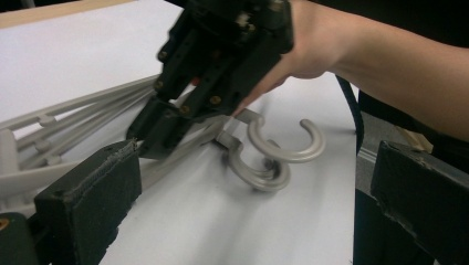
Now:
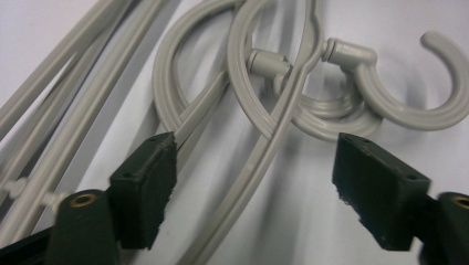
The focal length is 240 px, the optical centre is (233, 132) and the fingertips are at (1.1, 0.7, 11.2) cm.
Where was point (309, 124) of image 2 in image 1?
[248, 177]
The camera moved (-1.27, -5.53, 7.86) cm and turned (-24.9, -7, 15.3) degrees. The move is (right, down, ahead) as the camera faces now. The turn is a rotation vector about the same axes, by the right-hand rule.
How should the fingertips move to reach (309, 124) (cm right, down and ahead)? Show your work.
Match in image 1: (248, 177)
Lens distortion: small
With the camera's turn undone = (248, 177) rotated by (24.9, 7, -15.3) degrees = (276, 62)
Shift in y = 62 - 124 = -62 px
Pixels from centre = 62 - 132 = -70 px
Depth = (focal length × move down - pixels from centre × move ahead) / shift = (240 × (-5.53) - (-70) × 7.86) / (-62) = (-1327.2 - (-550.2)) / (-62) = -777 / (-62) = 12.5 cm
Right of the camera = (x - centre x) × depth / focal length = (309 - 233) × 12.5 / 240 = 4.0 cm
Down from the camera = (y - centre y) × depth / focal length = (124 - 132) × 12.5 / 240 = -0.4 cm
From the fingertips = (right, down, depth) - fingertips = (4.0, -0.4, 12.5) - (1.1, 0.7, 11.2) = (2.9, -1.1, 1.3) cm
Between the fingers? no
